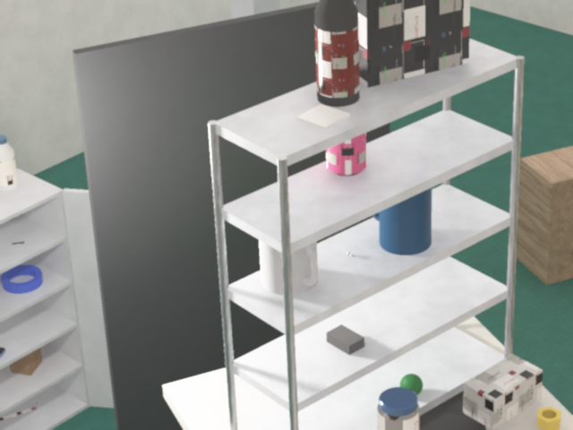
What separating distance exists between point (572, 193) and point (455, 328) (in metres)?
1.819

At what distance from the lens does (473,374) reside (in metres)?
2.679

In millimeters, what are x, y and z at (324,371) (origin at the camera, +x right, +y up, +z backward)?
(61, -251, -2457)

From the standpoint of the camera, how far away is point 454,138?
2.519 m

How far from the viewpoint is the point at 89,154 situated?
2.827m

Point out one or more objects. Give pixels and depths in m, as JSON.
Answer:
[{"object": "nut", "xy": [549, 418], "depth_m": 2.557}, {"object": "box", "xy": [502, 391], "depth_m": 2.556}]

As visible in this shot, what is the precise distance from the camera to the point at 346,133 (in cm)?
223.7

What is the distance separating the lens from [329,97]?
2.301m

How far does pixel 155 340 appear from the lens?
10.085 ft

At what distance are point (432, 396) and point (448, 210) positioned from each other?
32.2 cm

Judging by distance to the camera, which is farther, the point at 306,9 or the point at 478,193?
the point at 478,193

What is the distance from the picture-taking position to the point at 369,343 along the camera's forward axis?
2521 millimetres

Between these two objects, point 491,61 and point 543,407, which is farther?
point 543,407

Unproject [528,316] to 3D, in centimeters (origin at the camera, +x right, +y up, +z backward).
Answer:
(71.3, -29.9, -450.9)

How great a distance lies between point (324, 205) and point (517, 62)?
0.397 m

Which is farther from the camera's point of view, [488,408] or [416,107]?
[488,408]

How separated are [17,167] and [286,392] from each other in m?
3.119

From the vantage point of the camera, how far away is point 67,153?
5.507 m
